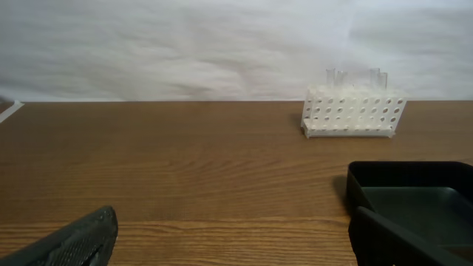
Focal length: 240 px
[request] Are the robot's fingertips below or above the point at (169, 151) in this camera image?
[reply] Below.
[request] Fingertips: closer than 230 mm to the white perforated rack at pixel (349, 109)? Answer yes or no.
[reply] No.
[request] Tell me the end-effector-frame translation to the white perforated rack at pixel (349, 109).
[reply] Right: 202 mm, down: 90 mm, forward: 373 mm.
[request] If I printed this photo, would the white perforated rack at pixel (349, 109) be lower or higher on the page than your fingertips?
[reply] Higher.
